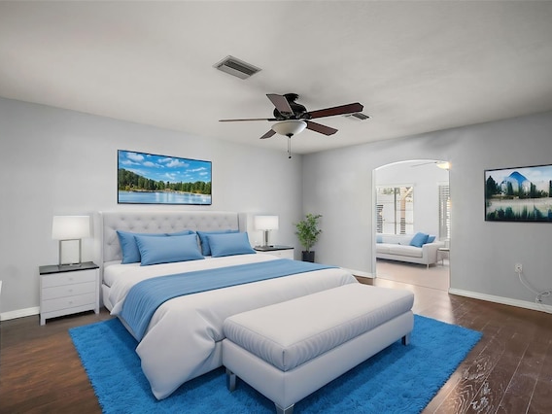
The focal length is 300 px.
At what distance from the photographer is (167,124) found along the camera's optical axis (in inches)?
177

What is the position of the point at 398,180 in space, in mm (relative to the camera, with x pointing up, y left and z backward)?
(814, -3734, -9200)

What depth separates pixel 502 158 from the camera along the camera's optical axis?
4390 mm

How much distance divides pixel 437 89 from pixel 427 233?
5.98m

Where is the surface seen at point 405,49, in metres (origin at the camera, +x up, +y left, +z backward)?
(1.29, -1.05, -2.47)

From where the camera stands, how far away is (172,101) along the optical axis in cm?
355

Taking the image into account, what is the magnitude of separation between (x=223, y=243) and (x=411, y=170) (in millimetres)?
6779

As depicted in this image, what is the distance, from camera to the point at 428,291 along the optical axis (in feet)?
16.4

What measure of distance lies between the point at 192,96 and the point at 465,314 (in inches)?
169

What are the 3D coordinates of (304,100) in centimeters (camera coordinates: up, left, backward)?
(126, -33, -352)

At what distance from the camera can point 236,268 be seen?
3.45 metres

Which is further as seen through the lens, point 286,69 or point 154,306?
point 286,69

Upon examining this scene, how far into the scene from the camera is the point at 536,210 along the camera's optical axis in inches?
163

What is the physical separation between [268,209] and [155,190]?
8.08ft

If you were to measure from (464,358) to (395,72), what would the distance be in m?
2.67

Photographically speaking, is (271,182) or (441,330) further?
(271,182)

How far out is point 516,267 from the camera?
4252 millimetres

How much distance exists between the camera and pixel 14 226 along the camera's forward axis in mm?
3414

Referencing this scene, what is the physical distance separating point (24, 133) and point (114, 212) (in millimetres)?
1367

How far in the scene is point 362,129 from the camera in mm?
4864

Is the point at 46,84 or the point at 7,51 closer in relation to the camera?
the point at 7,51

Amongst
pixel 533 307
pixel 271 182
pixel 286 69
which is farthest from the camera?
pixel 271 182

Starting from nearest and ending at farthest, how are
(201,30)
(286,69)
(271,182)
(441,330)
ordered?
(201,30) → (286,69) → (441,330) → (271,182)
